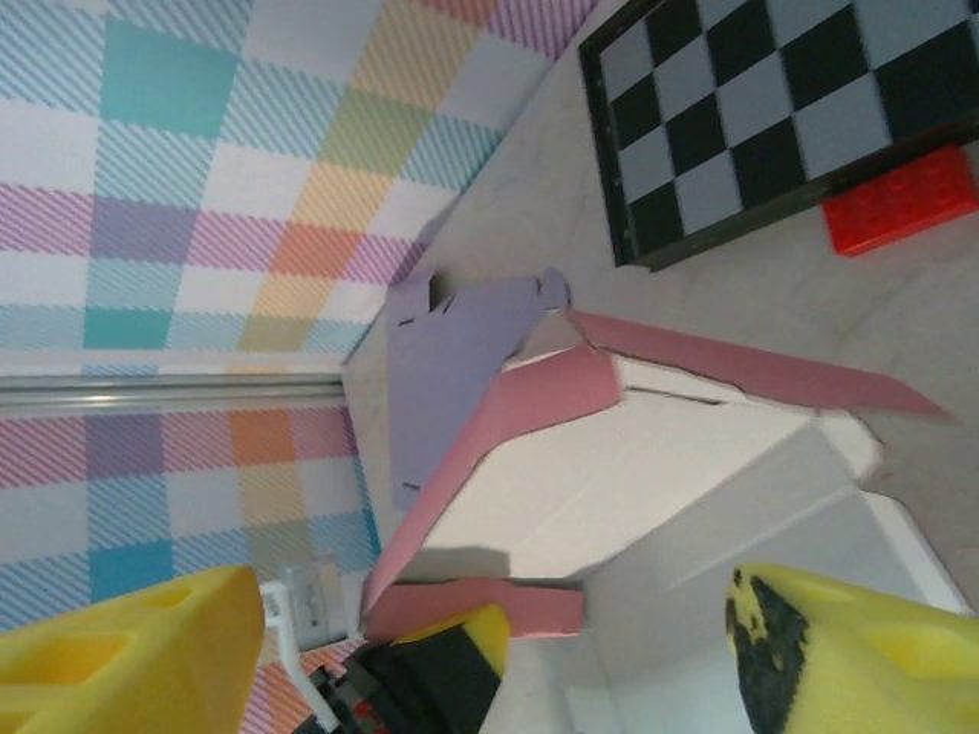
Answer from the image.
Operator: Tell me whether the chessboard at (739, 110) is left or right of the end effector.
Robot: right
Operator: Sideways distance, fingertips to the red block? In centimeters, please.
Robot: 21.7 cm to the right
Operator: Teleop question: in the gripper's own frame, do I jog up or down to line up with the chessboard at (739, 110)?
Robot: up
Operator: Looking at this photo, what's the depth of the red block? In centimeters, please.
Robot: 29.3 cm
